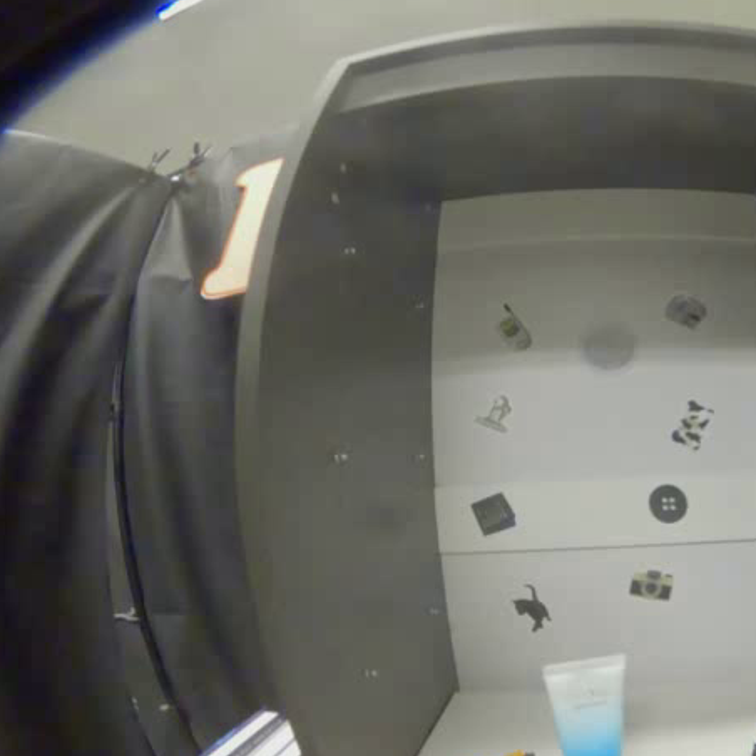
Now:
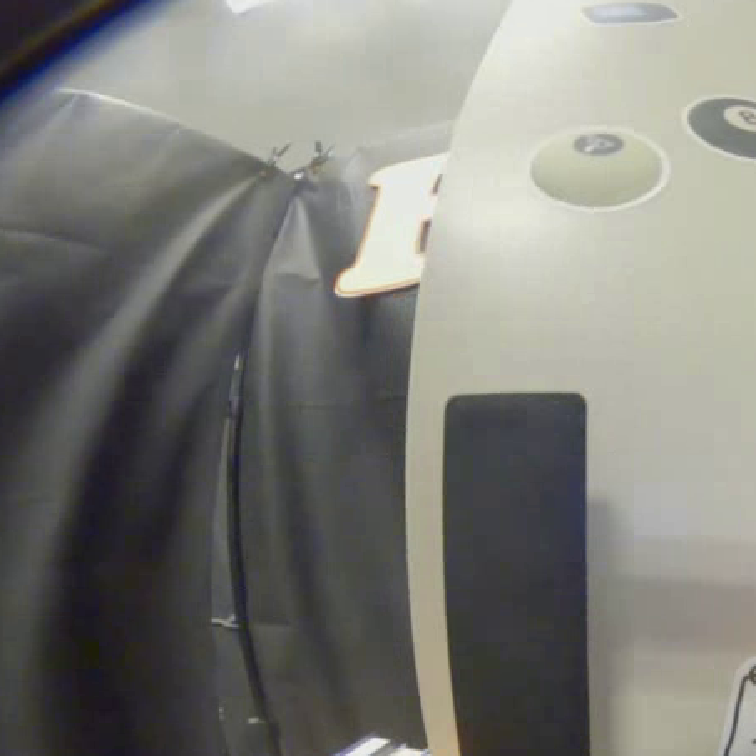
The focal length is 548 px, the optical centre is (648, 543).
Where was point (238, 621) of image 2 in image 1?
[138, 614]
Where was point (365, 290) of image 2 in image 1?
[227, 292]
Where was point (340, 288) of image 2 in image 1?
[206, 290]
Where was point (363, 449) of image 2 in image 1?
[230, 442]
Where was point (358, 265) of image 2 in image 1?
[223, 266]
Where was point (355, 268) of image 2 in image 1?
[220, 270]
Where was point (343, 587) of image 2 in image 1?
[224, 573]
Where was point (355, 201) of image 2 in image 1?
[224, 202]
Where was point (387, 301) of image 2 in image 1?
[246, 299]
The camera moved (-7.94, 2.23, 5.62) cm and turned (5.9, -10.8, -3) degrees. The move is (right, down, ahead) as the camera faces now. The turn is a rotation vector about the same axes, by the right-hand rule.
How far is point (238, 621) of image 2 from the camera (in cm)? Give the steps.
In image 1: (138, 614)
Lens distortion: too large to triangulate
Estimated depth: about 67.3 cm
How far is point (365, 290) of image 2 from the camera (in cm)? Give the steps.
In image 1: (227, 292)
Lens distortion: too large to triangulate
Estimated depth: about 64.7 cm
